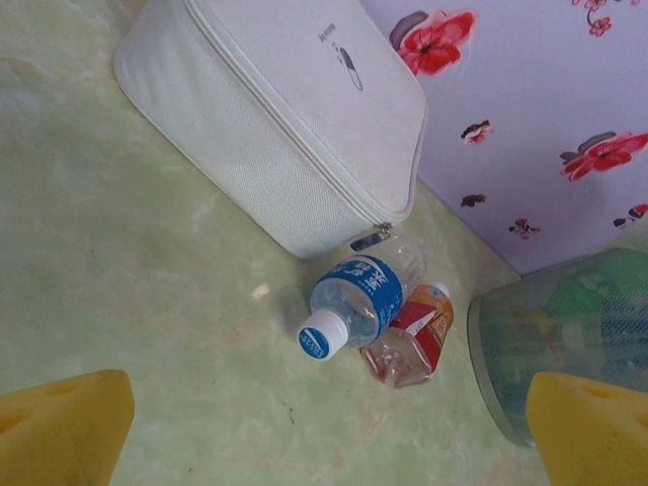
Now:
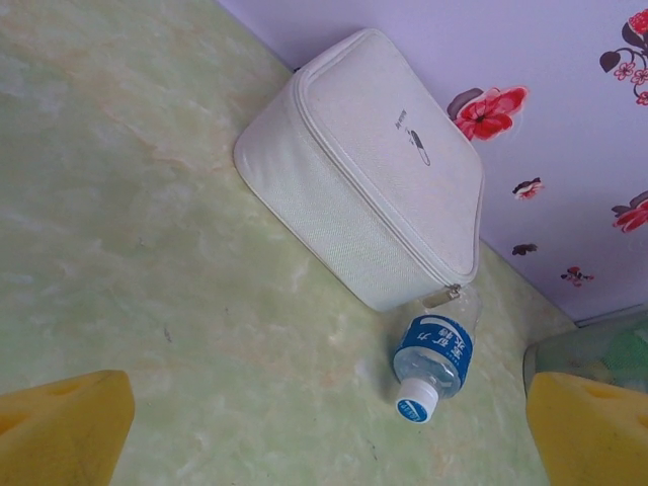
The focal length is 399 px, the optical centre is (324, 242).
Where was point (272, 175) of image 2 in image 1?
[160, 88]
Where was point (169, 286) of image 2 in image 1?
[1, 219]
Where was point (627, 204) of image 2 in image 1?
[575, 150]
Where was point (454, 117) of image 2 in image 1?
[397, 47]
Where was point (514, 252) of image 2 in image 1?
[463, 204]
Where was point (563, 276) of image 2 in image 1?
[511, 229]
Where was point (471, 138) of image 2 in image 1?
[416, 72]
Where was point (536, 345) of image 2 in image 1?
[481, 297]
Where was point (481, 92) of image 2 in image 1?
[426, 16]
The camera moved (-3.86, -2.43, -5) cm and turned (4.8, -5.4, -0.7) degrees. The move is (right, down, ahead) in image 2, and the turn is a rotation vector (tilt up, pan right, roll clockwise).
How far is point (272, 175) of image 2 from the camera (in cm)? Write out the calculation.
Same point in image 1: (160, 88)
Lens distortion: small
Corrected for the turn = (160, 88) rotated by (-4.8, 5.4, 0.7) degrees = (208, 128)
Shift in x = 208 − 272 = -64 px
Pixels from centre = 208 − 324 = -116 px
Depth = (focal length × move right − pixels from centre × move ahead) / shift = (399 × (-3.86) − (-116) × (-5)) / (-64) = (-1540.14 − 580) / (-64) = -2120.14 / (-64) = 33.1 cm
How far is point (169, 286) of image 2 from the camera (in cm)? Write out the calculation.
Same point in image 1: (1, 219)
Lens distortion: small
Corrected for the turn = (1, 219) rotated by (-4.8, 5.4, 0.7) degrees = (60, 249)
Shift in x = 60 − 169 = -109 px
Pixels from centre = 60 − 324 = -264 px
Depth = (focal length × move right − pixels from centre × move ahead) / shift = (399 × (-3.86) − (-264) × (-5)) / (-109) = (-1540.14 − 1320) / (-109) = -2860.14 / (-109) = 26.2 cm
